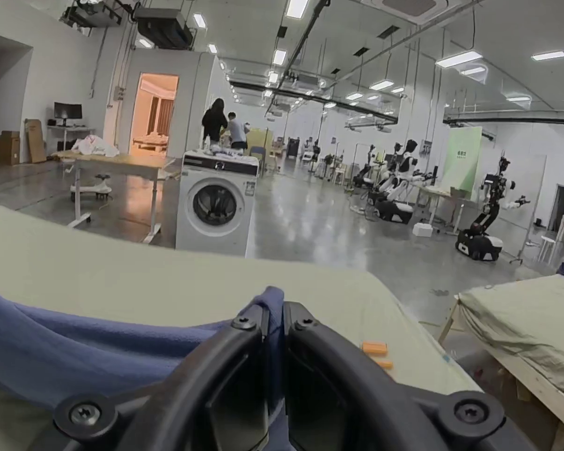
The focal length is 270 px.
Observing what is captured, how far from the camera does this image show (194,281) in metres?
0.82

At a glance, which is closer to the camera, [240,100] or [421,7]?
[421,7]

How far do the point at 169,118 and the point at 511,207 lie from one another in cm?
774.9

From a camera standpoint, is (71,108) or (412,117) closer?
(71,108)

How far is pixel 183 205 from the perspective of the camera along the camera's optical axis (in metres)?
2.00

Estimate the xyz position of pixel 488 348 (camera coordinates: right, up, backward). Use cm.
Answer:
(100.2, -64.5, -97.1)

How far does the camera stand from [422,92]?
19.144 feet

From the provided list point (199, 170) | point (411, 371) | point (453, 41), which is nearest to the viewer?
point (411, 371)

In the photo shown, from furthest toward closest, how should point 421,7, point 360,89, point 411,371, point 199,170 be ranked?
point 360,89 → point 421,7 → point 199,170 → point 411,371

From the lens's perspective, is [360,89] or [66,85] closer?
[66,85]

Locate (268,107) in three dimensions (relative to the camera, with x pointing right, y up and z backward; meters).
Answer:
(-0.403, 3.518, -7.441)

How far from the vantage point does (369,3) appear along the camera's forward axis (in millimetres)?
2663

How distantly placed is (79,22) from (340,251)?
24.227ft

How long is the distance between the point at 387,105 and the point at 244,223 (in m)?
7.91

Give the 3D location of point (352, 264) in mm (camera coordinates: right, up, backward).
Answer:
(707, -401, -2633)

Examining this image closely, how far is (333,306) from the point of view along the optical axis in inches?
32.65

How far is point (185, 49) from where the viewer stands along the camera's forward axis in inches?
221.41

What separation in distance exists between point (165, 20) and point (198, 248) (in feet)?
17.01

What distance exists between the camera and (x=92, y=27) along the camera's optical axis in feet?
13.97

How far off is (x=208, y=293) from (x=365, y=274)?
2.152ft

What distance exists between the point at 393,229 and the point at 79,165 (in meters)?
4.32

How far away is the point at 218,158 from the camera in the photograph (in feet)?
6.31

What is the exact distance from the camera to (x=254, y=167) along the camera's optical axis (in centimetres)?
198.5
